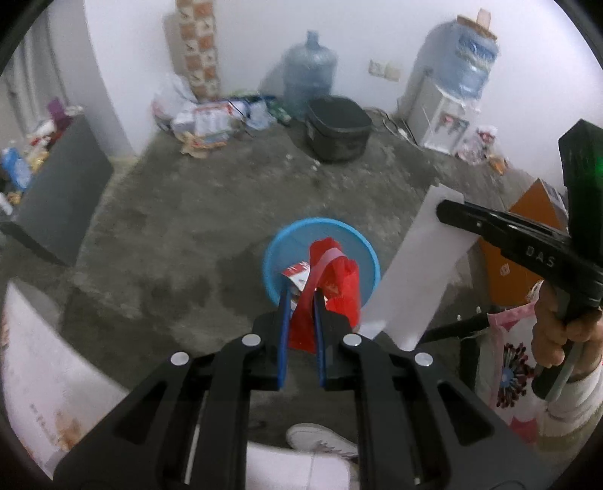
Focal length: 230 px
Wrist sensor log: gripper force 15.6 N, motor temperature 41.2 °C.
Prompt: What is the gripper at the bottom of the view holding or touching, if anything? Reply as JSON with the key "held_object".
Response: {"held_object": "red plastic bag"}

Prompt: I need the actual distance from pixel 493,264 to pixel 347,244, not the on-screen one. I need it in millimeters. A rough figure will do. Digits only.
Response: 710

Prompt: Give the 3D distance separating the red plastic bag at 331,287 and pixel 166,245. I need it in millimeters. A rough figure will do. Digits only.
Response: 778

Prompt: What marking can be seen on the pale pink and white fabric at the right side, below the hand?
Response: It has a dark flower-like design on it.

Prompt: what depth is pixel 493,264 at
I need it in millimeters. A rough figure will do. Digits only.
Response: 721

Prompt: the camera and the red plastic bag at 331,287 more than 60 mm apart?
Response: yep

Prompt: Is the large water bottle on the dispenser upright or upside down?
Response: Upside down

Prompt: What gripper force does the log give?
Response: The log gives a gripper force of 15.6 N.

